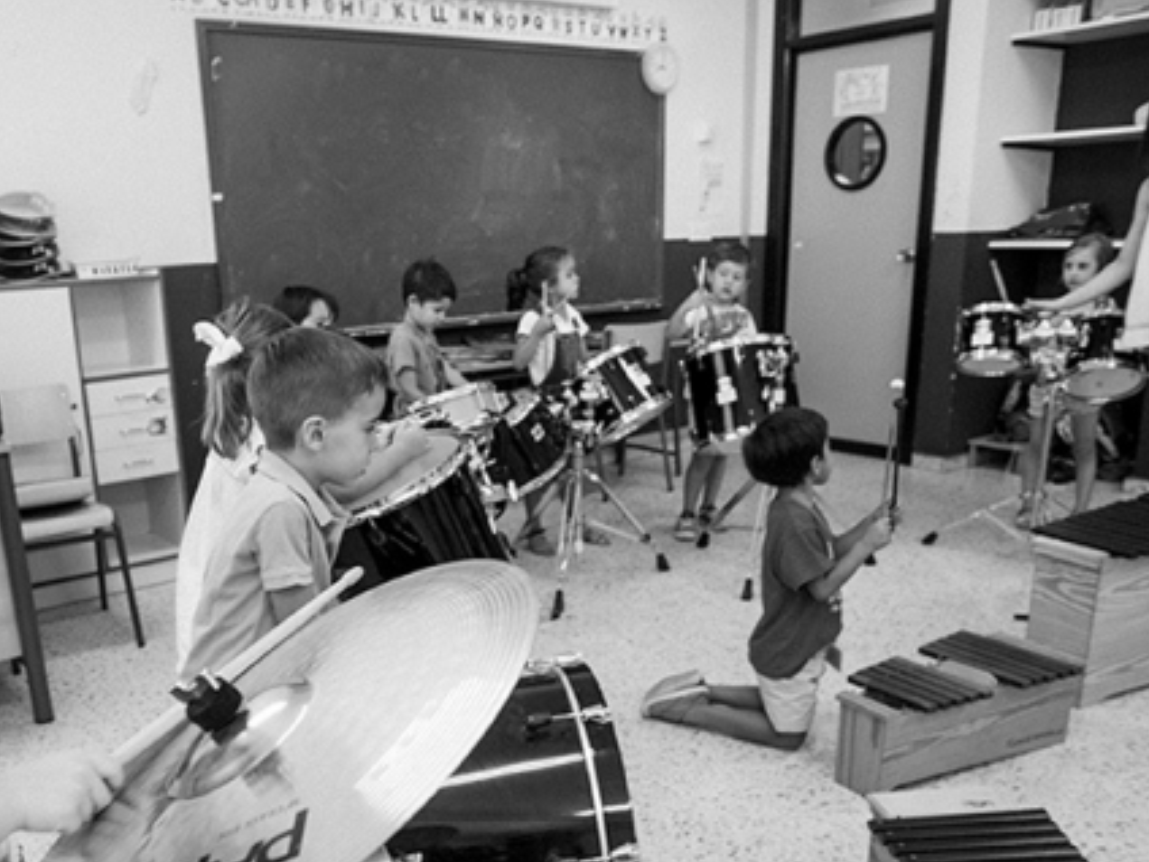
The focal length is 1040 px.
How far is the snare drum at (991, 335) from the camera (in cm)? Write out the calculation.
Edge pixels: (991, 301), (991, 378)
Real size ~ 27.2 cm
Apparent size = 378 - 301 = 77 px
Depth = focal length * real size / apparent size = 1040 * 27.2 / 77 = 367.4 cm
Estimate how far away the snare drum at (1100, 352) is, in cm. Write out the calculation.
Edge pixels: (1108, 298), (1108, 404)
Real size ~ 36.1 cm
Apparent size = 404 - 298 = 106 px
Depth = focal length * real size / apparent size = 1040 * 36.1 / 106 = 354.2 cm
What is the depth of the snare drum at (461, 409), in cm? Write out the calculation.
Edge pixels: (402, 418), (495, 387)
Real size ~ 29.4 cm
Apparent size = sqrt((495 - 402)**2 + (418 - 387)**2) = 98 px
Depth = focal length * real size / apparent size = 1040 * 29.4 / 98 = 312.0 cm
